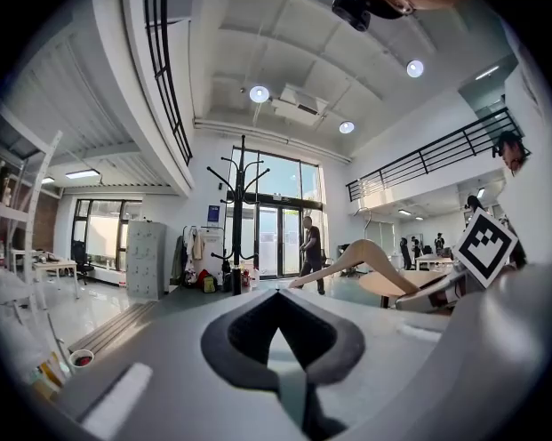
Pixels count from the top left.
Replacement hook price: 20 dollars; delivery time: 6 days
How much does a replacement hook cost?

A replacement hook costs 20 dollars.

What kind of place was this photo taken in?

It's a bright, high-ceilinged indoor space with white walls and railed upper levels, like a workshop or open office.

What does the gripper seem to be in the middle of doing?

It seems to be handling a wooden clothes hanger, perhaps to hang it on a coat stand.

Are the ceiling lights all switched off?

No, several are lit.

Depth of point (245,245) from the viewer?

In this image, the depth of point (245,245) is roughly 3.7 meters.

